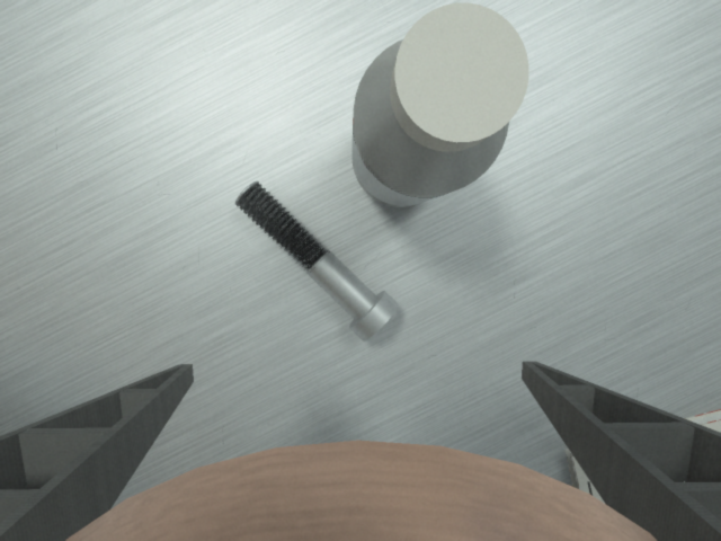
Q: From this vantage point, how far off is the bottle located at (x=437, y=105)?
A: 0.103 m
Q: Depth order question: does the spot at pixel (x=424, y=178) come after the bolt located at (x=320, y=264) going away from the camera?
A: no
Q: distance camera the spot at pixel (x=199, y=85)
A: 0.222 m
Q: From where this photo was taken, how far away is the spot at pixel (x=696, y=303)?
A: 0.237 m
Q: Let me know the depth of the spot at pixel (x=196, y=1).
A: 0.218 m
Q: Quick one: the spot at pixel (x=385, y=80) nearer the lens than the spot at pixel (x=313, y=140)?
A: yes
Q: Depth of the spot at pixel (x=178, y=263) from the viewer?
A: 0.230 m
Q: Estimate the true distance between the bolt located at (x=320, y=264) and the bottle located at (x=437, y=105).
A: 0.119 m
